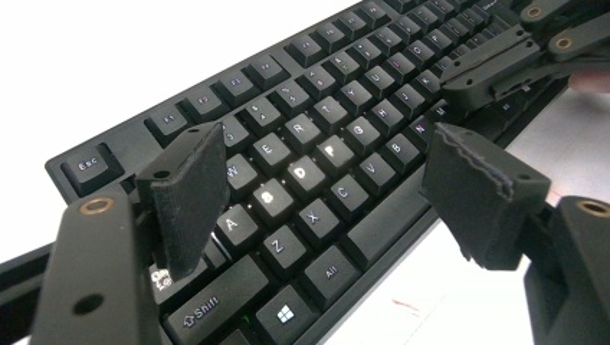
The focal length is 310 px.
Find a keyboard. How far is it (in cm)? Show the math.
Pixel: (328, 105)
Opposite edges: (263, 50), (381, 276)
Apparent span = √((381 - 263)² + (276 - 50)²) = 255 px
Real span ≈ 13.1 cm
Depth = focal length · real span / apparent span = 310 · 13.1 / 255 = 15.9 cm
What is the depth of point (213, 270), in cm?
12.0
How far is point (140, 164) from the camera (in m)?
0.136
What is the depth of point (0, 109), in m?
0.156
